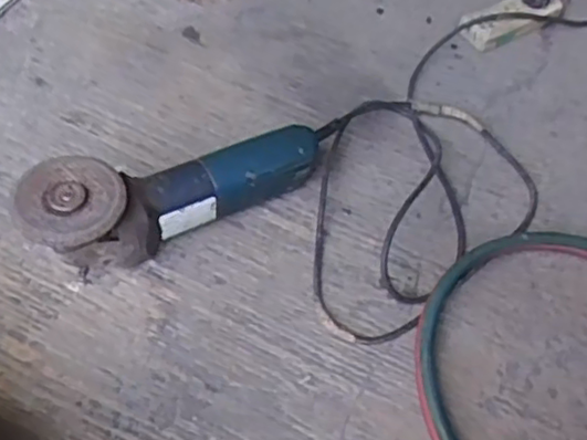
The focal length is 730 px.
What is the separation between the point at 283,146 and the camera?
2.347 ft

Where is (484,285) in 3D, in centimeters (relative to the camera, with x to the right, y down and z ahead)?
(18.5, 6.4, 70.0)

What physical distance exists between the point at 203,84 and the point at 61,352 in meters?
0.35

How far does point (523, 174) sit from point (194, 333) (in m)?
0.40

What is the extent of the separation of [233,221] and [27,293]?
203mm

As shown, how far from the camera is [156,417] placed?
61.0 cm

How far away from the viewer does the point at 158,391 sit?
623mm

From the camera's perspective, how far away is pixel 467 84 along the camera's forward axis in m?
0.88

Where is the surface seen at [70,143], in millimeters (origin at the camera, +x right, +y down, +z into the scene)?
(-237, -82, 783)

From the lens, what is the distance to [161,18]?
0.90m

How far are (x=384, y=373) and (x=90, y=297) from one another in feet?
0.91

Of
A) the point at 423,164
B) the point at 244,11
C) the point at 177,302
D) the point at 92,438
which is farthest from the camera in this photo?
the point at 244,11

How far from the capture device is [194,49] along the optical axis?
0.88 metres

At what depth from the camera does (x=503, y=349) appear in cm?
66.6

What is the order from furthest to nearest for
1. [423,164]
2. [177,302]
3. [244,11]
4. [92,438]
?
[244,11], [423,164], [177,302], [92,438]

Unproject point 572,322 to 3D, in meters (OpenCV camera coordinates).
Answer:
(0.267, 0.098, 0.691)

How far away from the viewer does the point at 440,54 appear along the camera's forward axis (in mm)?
874

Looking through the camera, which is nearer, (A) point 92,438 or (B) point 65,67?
(A) point 92,438

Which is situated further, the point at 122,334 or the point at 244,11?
the point at 244,11

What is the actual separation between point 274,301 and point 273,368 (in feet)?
0.22

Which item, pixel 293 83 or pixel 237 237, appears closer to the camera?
pixel 237 237

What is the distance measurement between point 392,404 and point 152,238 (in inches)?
10.35

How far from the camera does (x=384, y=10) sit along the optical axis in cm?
93.2
